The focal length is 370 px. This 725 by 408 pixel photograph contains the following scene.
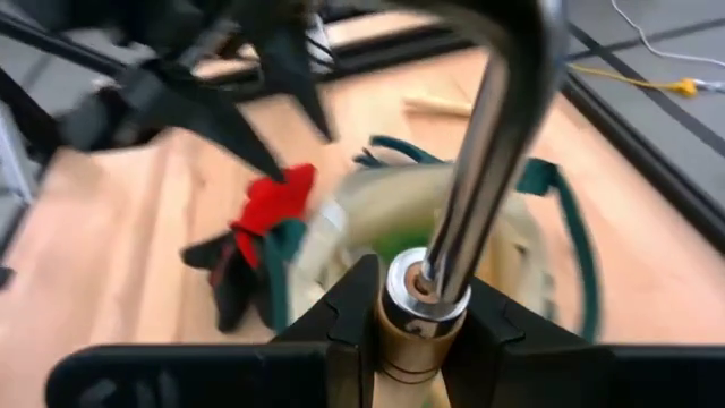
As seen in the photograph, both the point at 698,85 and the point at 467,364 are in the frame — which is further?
the point at 698,85

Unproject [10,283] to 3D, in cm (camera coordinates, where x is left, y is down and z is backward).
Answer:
(39.3, 8.6, -40.5)

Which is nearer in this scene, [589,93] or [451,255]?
[451,255]

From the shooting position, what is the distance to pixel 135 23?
16.8 centimetres

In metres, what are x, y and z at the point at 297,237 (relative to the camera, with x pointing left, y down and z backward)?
(0.039, 0.018, -0.214)

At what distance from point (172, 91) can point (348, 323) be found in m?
0.17

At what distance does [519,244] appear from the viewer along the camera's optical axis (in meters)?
0.23

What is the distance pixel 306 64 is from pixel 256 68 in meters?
0.45

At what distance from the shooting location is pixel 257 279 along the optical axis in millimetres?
334

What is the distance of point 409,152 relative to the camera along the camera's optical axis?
0.42 meters

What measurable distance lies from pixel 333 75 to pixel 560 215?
1.226ft

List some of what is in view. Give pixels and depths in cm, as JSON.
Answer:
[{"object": "chrome shaft", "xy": [487, 147], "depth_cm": 4.6}]

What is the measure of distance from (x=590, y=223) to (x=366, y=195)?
0.809 feet

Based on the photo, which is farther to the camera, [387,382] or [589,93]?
[589,93]

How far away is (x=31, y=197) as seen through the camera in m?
0.49

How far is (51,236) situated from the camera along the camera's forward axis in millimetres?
442

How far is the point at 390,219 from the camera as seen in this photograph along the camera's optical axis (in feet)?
0.85

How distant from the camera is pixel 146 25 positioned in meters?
0.17
